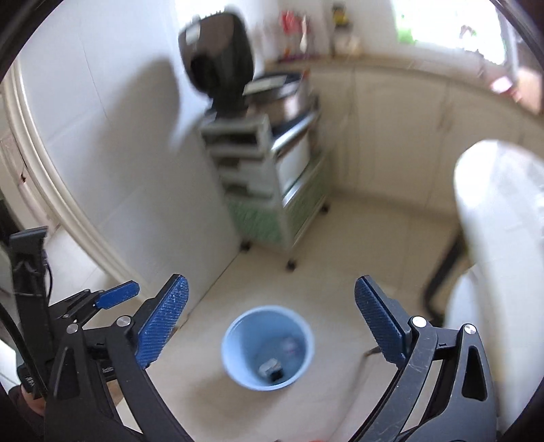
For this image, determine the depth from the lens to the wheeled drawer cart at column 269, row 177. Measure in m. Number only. 0.669
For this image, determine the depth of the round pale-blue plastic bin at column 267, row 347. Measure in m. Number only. 0.623
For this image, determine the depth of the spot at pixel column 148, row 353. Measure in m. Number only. 0.057
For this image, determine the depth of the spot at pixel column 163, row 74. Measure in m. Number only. 0.500
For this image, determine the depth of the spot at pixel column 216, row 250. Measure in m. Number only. 0.953
